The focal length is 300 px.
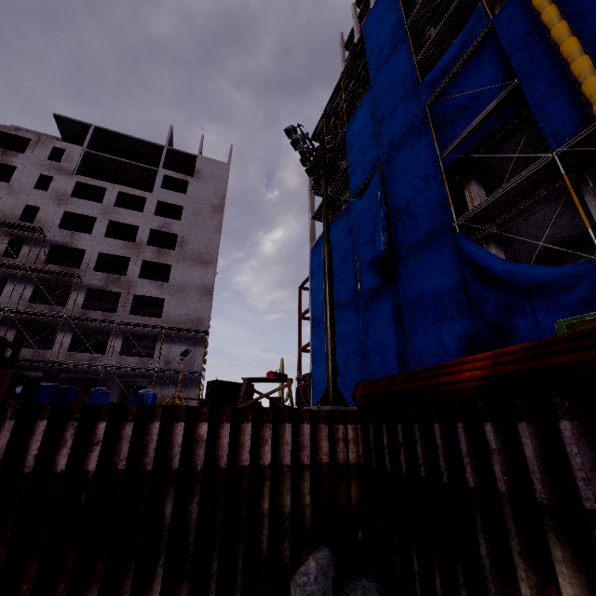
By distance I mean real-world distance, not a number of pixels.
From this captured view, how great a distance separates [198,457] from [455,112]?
722 inches

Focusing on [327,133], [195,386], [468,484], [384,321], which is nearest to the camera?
[468,484]

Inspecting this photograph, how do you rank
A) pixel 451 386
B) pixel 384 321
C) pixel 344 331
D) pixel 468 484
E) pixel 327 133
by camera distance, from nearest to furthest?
pixel 468 484
pixel 451 386
pixel 384 321
pixel 344 331
pixel 327 133

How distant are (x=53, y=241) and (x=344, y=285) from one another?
28406 millimetres

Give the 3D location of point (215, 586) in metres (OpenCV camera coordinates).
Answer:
(-1.59, 5.55, 5.74)

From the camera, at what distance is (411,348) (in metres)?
14.7

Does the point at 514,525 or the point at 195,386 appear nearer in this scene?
the point at 514,525

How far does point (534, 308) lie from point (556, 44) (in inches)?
347

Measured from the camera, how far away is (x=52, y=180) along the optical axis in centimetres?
3114

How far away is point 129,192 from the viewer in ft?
111

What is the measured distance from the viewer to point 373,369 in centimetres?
1723

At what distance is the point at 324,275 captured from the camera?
1053 centimetres

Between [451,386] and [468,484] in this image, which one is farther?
[451,386]

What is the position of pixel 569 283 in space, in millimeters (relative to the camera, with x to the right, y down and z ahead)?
(7978, -424, 8758)

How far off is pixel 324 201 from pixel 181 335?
23562mm

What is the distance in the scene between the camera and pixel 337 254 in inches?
949

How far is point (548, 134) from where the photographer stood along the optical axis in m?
10.1

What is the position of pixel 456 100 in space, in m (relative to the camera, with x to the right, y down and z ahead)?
(7.98, -9.95, 14.98)

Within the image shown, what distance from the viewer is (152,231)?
1353 inches

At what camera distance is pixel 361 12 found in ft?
144

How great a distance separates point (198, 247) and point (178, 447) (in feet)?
101

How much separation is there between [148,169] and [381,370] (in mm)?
35892

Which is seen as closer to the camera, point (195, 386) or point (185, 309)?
point (195, 386)
